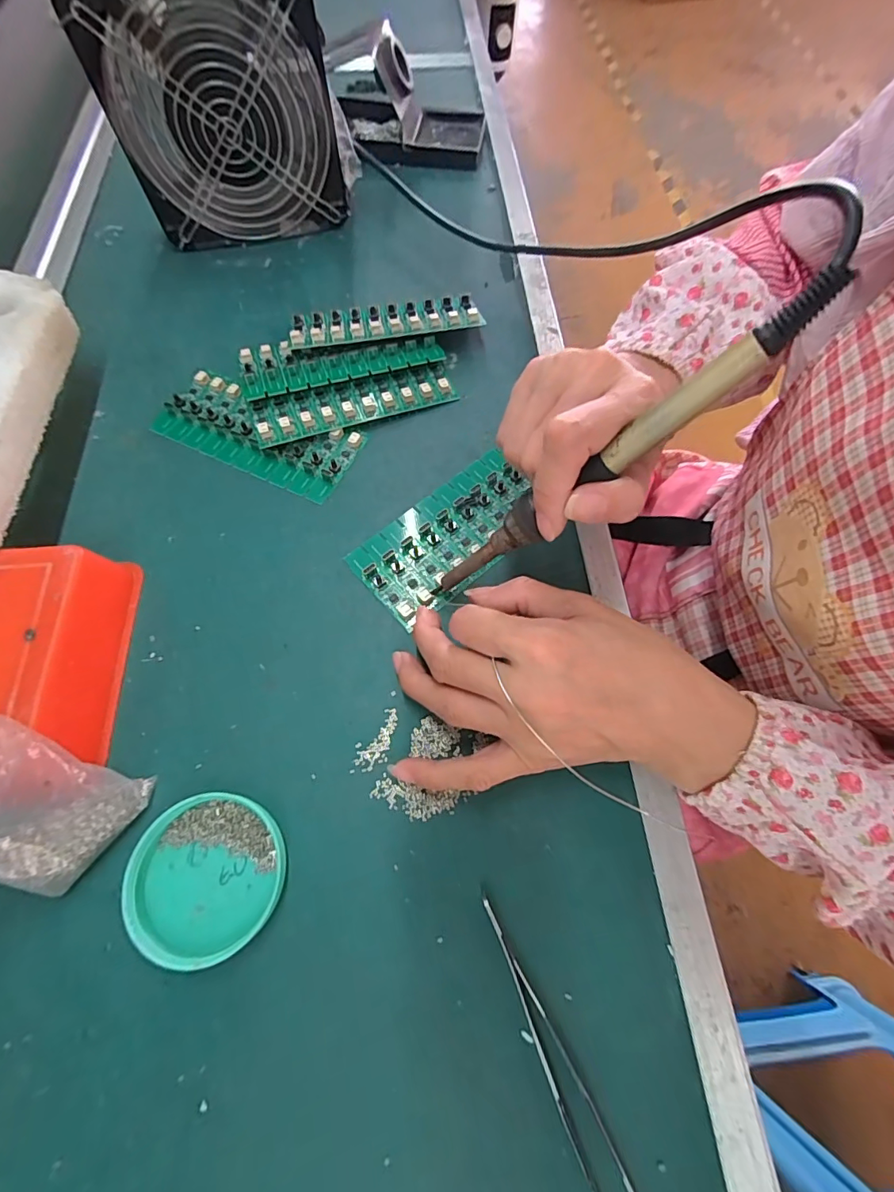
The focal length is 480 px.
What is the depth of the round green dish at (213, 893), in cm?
21.9
